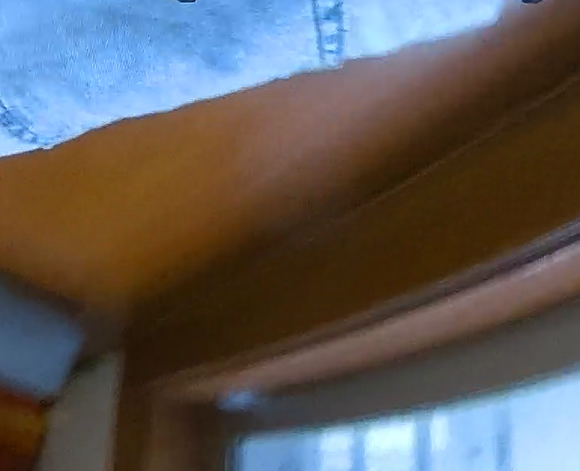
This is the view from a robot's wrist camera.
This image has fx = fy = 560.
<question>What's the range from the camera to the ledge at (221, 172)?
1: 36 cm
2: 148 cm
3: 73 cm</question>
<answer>1: 36 cm</answer>
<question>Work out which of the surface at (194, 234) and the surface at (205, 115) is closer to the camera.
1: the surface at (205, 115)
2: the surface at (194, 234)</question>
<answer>1: the surface at (205, 115)</answer>
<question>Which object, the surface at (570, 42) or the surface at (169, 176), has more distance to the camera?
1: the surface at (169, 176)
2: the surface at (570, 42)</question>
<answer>1: the surface at (169, 176)</answer>
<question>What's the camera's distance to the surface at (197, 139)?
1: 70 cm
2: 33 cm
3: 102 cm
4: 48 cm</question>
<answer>2: 33 cm</answer>
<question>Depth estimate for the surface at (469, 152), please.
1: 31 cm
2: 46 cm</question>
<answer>1: 31 cm</answer>
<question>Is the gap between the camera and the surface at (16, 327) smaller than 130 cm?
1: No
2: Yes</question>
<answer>2: Yes</answer>
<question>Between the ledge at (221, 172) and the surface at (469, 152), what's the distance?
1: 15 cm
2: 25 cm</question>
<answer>1: 15 cm</answer>
